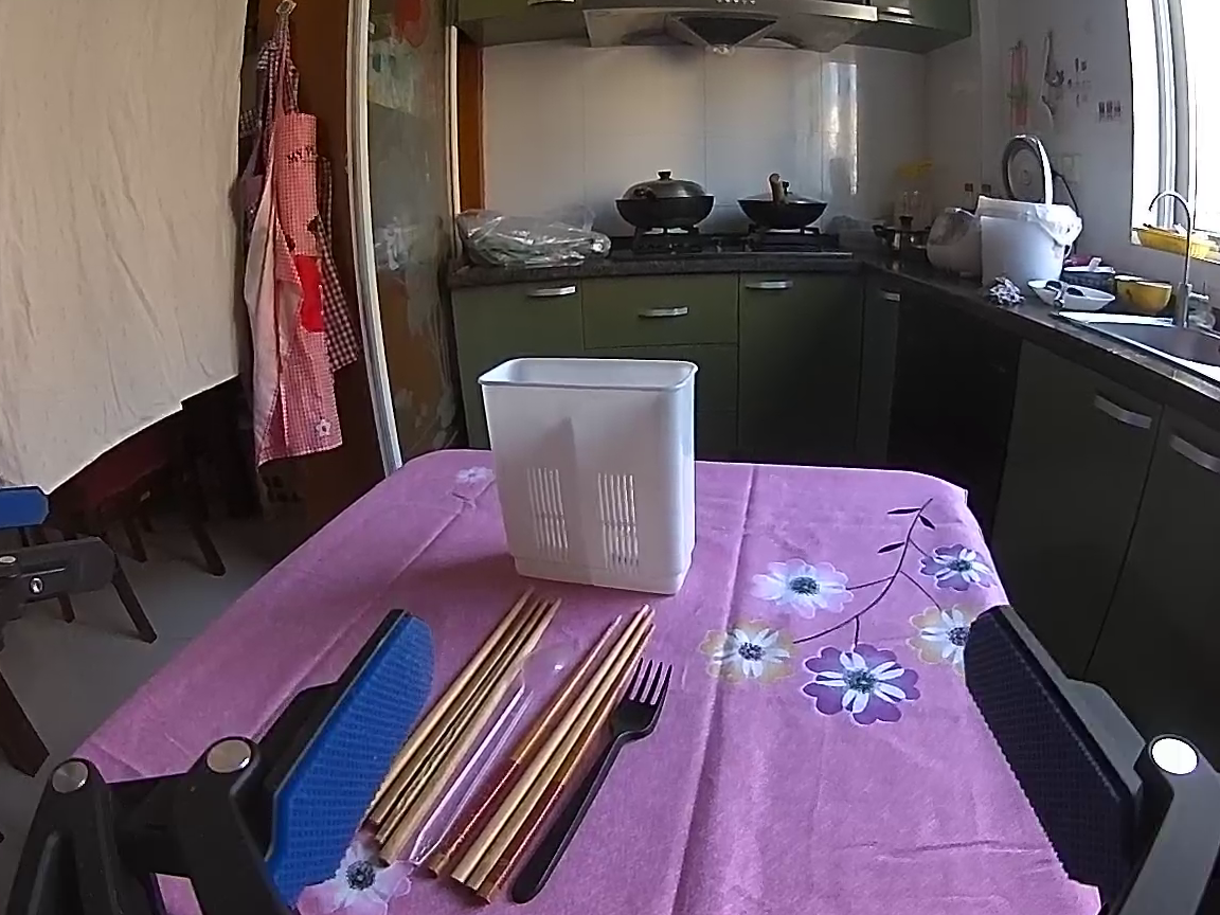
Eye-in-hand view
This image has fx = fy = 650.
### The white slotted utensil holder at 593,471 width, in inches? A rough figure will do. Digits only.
6

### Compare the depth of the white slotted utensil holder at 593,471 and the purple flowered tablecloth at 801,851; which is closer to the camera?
purple flowered tablecloth

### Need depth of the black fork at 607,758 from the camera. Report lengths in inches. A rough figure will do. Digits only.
12

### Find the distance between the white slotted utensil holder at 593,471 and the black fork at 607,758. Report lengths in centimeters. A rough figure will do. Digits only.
19

